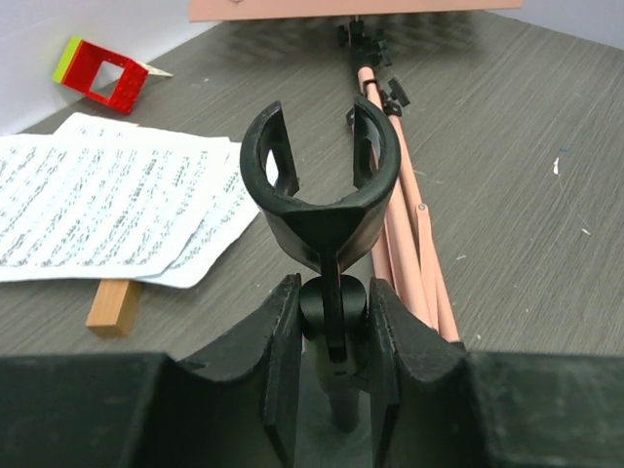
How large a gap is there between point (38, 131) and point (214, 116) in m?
0.221

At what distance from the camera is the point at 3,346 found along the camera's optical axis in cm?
36.0

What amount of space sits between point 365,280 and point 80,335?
242 mm

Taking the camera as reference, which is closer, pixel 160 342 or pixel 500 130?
pixel 160 342

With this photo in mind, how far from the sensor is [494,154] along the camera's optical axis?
0.450 m

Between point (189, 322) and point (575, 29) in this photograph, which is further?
point (575, 29)

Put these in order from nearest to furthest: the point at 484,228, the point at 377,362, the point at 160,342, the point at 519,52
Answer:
the point at 377,362
the point at 160,342
the point at 484,228
the point at 519,52

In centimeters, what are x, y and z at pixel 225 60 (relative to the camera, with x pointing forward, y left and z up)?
(61.4, 12.3, 24.9)

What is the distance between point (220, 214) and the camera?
1.403 feet

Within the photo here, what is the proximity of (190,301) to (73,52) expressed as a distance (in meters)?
0.401

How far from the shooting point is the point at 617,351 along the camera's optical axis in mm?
307

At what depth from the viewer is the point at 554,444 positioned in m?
0.029

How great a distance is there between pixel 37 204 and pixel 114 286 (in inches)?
6.98

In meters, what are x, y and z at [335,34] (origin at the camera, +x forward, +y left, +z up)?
(0.639, -0.037, 0.303)

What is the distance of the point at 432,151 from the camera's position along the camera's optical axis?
1.513ft

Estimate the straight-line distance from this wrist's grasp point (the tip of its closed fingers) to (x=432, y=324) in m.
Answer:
0.162

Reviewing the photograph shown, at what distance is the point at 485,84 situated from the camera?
0.530m

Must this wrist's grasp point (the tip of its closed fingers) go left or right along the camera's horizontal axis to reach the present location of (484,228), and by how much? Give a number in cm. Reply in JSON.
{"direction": "right", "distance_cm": 15.6}

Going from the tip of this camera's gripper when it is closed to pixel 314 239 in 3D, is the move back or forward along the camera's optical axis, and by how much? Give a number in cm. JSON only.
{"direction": "back", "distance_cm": 3.7}

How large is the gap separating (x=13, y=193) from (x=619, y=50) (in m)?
0.787

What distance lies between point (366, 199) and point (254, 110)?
0.457m

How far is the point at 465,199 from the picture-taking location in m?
0.414

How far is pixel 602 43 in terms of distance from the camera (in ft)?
1.901

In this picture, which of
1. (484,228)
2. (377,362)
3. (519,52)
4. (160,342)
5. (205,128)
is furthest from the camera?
(519,52)

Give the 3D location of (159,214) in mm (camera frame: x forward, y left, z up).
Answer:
(435, 153, 20)

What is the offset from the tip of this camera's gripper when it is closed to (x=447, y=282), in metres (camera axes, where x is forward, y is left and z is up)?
(0.209, -0.110, -0.023)

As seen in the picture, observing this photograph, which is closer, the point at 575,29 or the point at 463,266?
the point at 463,266
